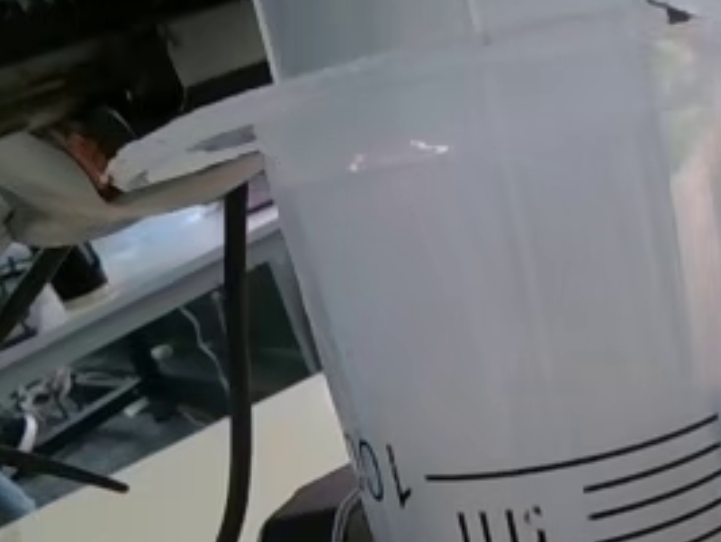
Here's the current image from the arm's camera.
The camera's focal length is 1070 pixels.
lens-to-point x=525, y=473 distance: 68 mm
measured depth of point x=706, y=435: 70 mm
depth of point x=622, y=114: 67 mm
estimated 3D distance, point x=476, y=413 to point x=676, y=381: 13 mm
